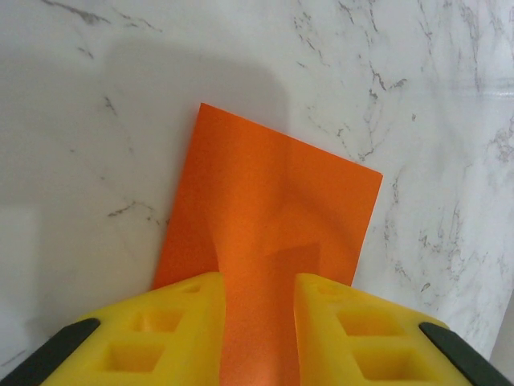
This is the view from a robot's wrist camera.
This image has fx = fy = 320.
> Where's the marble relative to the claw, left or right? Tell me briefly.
Right for the marble.
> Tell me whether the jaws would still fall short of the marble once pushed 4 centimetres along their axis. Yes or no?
Yes
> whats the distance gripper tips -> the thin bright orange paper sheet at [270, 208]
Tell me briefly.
2.5 centimetres away.
